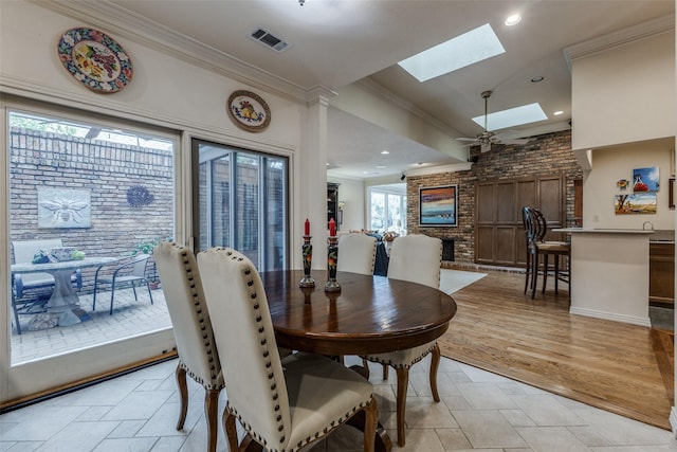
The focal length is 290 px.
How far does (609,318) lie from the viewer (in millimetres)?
3094

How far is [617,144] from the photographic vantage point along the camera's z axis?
2.96 metres

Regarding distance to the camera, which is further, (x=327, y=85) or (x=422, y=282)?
(x=327, y=85)

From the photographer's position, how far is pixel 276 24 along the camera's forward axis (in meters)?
2.29

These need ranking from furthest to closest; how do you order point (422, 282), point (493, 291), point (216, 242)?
point (493, 291) > point (216, 242) > point (422, 282)

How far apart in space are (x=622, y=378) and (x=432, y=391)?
141cm

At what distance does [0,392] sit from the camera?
68.6 inches

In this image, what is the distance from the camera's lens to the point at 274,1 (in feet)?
6.72

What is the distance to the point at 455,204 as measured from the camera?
729 centimetres

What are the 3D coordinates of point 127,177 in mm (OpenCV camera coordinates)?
(-1728, -398, 2361)

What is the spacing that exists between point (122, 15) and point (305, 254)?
2225 mm

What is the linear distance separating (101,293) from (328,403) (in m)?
2.25

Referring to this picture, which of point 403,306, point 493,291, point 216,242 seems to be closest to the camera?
point 403,306

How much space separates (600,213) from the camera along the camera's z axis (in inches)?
147

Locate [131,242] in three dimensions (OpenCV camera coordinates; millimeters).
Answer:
(-1720, 141, 2398)

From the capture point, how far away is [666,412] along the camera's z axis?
64.7 inches

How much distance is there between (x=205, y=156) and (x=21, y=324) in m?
1.78

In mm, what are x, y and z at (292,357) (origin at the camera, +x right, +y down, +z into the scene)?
(-233, 665, 1463)

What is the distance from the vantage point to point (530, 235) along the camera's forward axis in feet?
13.5

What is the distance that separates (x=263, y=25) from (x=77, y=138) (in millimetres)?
1634

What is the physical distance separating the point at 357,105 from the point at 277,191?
1.65 meters

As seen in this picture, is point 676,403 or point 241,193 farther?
point 241,193

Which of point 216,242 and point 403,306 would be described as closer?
point 403,306
